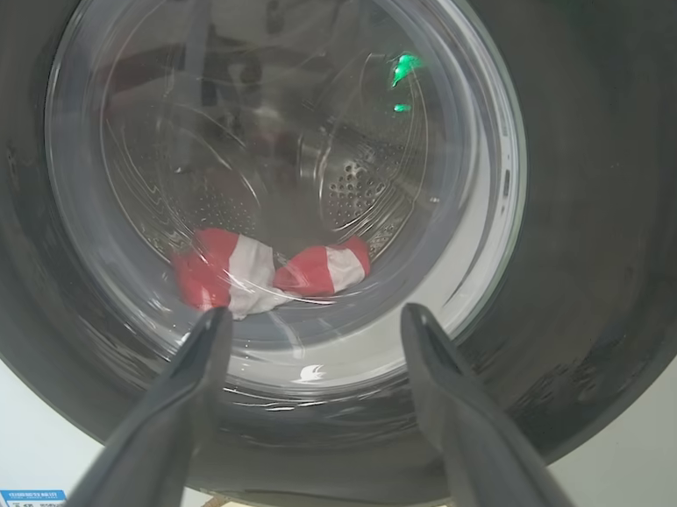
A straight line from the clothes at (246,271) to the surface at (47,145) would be 21.4 centimeters long.
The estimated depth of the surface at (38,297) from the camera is 31.0 centimeters.
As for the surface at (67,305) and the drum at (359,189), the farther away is the drum at (359,189).
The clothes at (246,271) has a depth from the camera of 45.3 centimeters.
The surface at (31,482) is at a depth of 41.1 centimeters.
